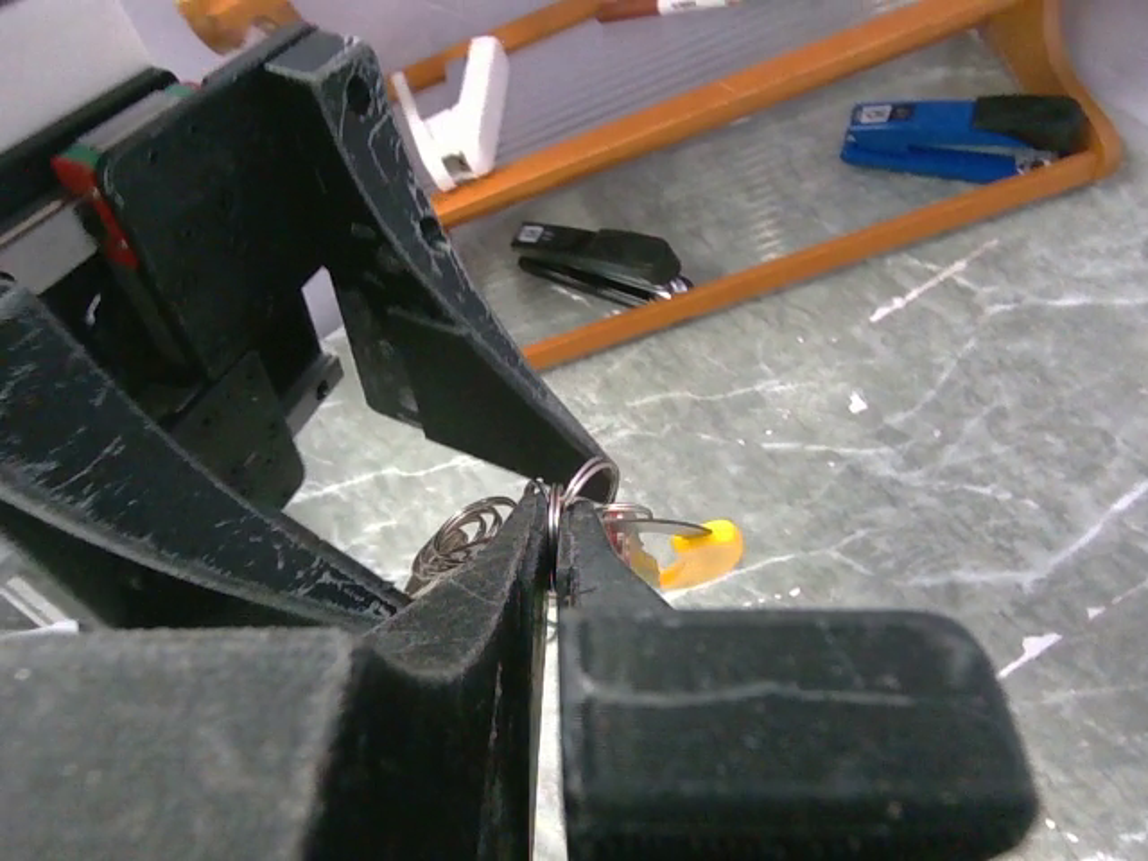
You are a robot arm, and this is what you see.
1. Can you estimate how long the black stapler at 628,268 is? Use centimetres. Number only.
14.4
